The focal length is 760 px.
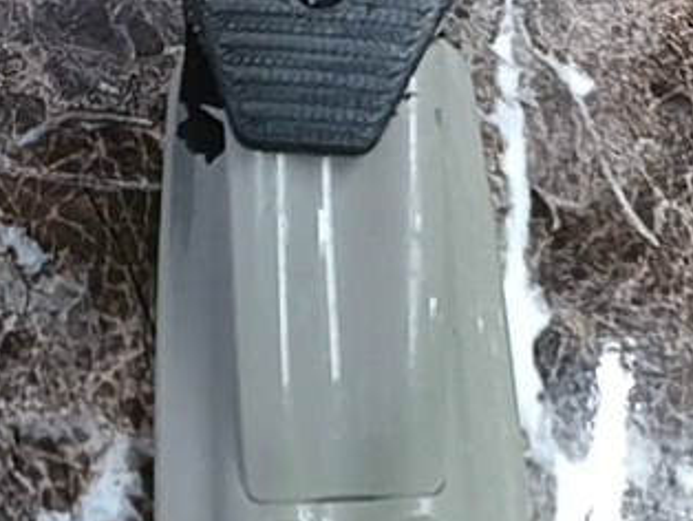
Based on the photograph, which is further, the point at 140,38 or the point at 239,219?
the point at 140,38

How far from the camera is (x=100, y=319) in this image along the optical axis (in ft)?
0.38

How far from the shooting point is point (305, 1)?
77 mm

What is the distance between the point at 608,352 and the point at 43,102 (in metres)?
0.11

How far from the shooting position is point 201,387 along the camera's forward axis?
0.10m

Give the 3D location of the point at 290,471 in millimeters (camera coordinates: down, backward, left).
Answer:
(23, -82, 6)

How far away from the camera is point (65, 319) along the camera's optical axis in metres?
0.12

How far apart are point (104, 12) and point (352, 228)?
9.5 centimetres

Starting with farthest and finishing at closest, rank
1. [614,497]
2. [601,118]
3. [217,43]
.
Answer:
[601,118] → [614,497] → [217,43]

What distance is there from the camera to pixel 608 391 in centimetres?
11.5

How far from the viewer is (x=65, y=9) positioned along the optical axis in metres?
0.15

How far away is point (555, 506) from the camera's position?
0.349 ft

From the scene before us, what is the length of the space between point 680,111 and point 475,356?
0.08m

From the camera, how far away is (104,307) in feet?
0.39

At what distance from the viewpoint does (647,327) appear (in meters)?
0.12

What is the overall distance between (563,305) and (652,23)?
0.07 m

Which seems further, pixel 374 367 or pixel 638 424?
pixel 638 424

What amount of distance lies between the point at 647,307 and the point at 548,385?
0.078 ft

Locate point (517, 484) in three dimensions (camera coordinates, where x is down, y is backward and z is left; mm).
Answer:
(29, -95, -23)

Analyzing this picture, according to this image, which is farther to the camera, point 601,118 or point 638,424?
point 601,118

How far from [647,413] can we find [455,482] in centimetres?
4.4

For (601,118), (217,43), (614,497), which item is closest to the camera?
(217,43)

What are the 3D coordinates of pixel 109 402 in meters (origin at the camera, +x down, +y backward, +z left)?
(0.021, -0.111, 0.036)
